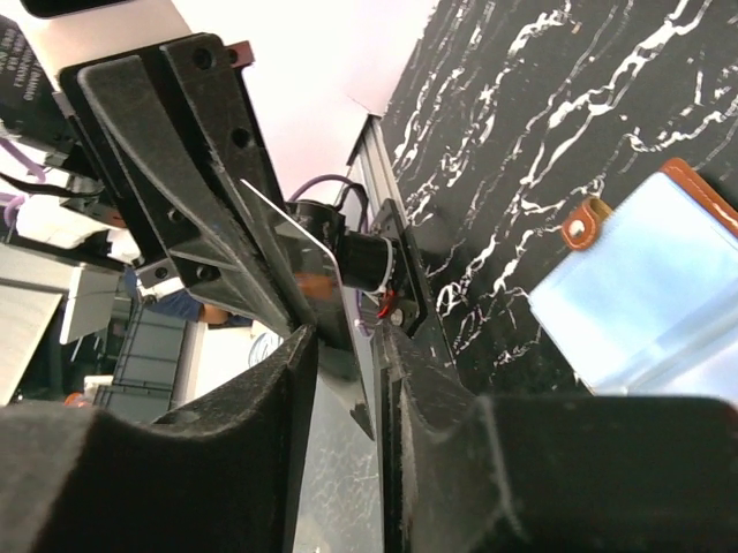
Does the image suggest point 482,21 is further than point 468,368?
Yes

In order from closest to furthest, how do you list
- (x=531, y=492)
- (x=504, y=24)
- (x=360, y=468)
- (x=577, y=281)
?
1. (x=531, y=492)
2. (x=577, y=281)
3. (x=504, y=24)
4. (x=360, y=468)

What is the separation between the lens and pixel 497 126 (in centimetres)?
37.9

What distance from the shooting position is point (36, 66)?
208mm

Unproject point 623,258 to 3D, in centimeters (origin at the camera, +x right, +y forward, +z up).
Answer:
(12.0, 21.4, 1.1)

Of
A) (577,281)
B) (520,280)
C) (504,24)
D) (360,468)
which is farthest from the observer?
(360,468)

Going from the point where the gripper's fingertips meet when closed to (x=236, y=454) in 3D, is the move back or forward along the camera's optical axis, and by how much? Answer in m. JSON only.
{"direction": "back", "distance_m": 0.104}

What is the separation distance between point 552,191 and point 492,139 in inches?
3.97

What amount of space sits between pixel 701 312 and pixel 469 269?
0.20 metres

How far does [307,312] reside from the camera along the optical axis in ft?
0.51

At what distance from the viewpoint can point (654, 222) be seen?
0.662ft

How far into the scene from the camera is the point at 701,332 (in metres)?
0.19

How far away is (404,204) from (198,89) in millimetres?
371

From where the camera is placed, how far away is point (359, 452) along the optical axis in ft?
1.64

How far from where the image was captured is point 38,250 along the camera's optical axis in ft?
1.49

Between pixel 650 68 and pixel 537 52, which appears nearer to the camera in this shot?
pixel 650 68

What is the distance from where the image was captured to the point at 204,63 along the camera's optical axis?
0.17 metres

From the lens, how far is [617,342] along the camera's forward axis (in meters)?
0.22

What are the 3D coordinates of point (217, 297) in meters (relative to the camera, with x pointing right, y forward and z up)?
(-0.068, 0.201, -0.008)

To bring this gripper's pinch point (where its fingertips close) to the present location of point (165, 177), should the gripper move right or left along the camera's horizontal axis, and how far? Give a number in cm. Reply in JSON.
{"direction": "left", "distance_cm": 6.7}

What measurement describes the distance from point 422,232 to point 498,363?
0.621 ft

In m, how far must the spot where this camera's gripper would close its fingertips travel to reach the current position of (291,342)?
0.03

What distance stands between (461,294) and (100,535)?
0.36 metres

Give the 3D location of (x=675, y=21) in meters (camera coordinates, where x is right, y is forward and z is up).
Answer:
(0.165, 0.242, 0.140)

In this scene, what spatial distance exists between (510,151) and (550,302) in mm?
159

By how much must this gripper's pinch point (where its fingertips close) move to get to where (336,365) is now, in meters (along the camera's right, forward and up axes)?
(-0.003, 0.005, -0.012)

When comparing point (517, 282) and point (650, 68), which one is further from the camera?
point (517, 282)
